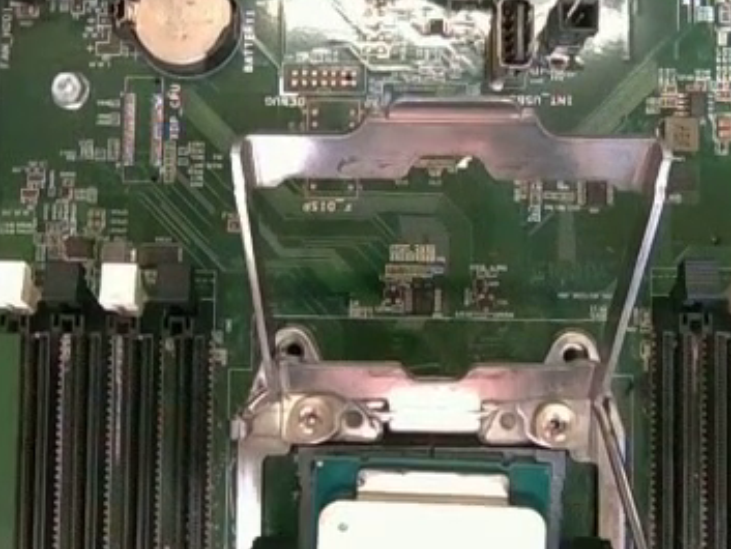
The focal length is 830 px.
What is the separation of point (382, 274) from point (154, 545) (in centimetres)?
6.9

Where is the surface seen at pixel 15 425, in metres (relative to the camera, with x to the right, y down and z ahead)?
(-0.069, 0.030, 0.164)

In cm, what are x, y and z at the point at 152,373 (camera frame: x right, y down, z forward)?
(-4.2, 1.9, 16.2)

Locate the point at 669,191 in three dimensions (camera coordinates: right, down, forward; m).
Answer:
(0.061, -0.017, 0.162)

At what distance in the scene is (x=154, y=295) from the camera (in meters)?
0.15

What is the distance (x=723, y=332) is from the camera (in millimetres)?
156

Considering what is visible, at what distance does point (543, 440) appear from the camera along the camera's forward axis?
0.513 ft

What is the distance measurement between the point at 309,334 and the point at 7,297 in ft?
0.18

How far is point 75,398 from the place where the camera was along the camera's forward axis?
0.16 meters

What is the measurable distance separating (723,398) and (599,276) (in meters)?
0.03

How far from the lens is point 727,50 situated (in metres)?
0.16

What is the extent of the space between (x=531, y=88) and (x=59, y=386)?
4.37 inches

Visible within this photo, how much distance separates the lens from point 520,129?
6.37 inches

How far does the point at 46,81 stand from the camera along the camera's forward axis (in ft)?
0.55

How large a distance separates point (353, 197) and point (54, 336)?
0.06 m

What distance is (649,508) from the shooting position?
0.524 ft

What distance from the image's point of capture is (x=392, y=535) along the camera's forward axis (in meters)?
0.15

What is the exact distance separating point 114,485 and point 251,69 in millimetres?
87
